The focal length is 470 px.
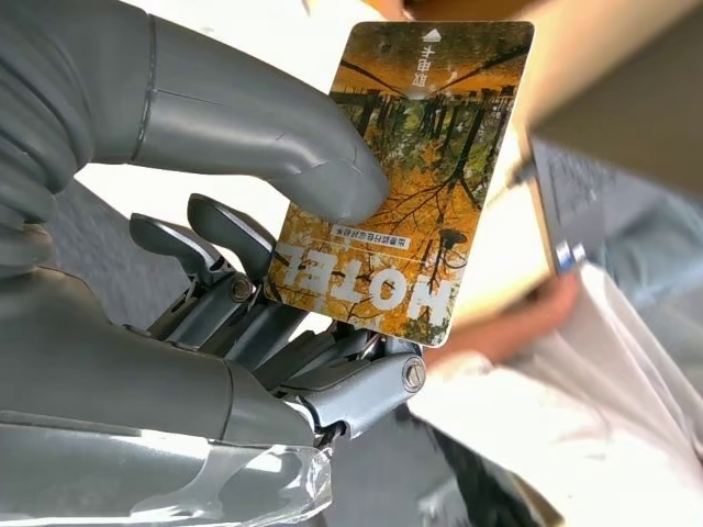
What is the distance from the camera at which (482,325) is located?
606mm

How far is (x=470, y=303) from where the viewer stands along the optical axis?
0.588 m

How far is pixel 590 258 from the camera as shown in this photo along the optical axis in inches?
24.93

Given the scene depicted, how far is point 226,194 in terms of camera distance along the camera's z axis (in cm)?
35.1
